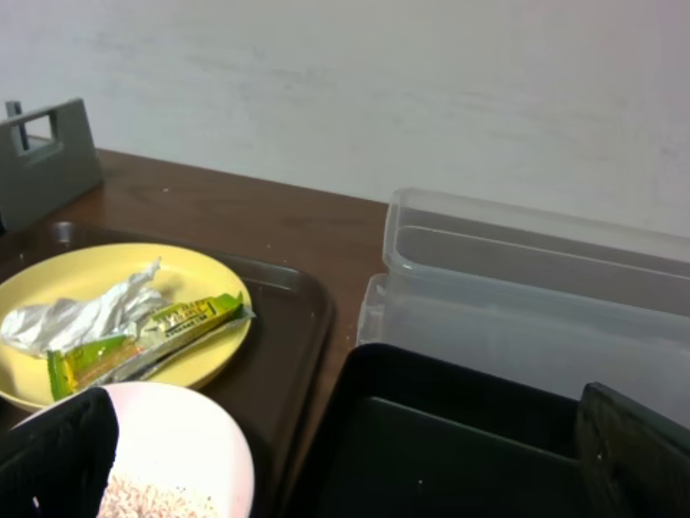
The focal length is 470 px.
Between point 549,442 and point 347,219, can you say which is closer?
point 549,442

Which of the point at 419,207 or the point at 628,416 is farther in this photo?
the point at 419,207

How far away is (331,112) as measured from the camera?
1.880ft

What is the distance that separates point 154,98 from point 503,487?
0.581 meters

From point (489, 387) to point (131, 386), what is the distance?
21.2 centimetres

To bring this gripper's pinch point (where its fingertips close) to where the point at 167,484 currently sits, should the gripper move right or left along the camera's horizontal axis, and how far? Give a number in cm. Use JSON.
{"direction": "left", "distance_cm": 8.8}

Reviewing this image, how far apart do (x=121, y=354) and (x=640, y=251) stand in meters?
0.398

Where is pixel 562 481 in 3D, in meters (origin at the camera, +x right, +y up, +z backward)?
(0.133, -0.136, -0.286)

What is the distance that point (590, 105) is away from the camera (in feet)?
1.726

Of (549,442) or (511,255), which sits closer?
(549,442)

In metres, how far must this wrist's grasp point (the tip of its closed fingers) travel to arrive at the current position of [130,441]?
0.190

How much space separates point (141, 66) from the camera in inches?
22.88

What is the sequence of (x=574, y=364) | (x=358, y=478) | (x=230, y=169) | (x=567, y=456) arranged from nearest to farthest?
(x=358, y=478) < (x=567, y=456) < (x=574, y=364) < (x=230, y=169)

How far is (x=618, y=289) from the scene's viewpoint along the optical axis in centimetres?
39.7

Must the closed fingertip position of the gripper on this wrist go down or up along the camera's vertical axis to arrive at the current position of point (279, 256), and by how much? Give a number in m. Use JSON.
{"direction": "up", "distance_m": 0.037}

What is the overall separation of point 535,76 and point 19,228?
55.7 cm

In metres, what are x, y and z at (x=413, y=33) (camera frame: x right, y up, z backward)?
(0.076, 0.251, -0.518)

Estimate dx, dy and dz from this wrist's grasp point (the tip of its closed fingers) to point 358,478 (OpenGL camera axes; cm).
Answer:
(1.0, -9.2, -17.3)

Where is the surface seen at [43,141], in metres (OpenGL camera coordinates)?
(-0.299, 0.116, -0.453)

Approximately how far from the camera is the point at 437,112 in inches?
21.85

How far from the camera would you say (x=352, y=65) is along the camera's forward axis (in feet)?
1.786

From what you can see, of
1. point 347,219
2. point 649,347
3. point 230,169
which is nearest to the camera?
point 649,347

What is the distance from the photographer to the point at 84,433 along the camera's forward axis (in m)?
0.088

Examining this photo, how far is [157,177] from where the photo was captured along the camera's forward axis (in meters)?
0.586

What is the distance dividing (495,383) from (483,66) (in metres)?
0.377

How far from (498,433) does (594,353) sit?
87 mm

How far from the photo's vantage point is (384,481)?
0.885ft
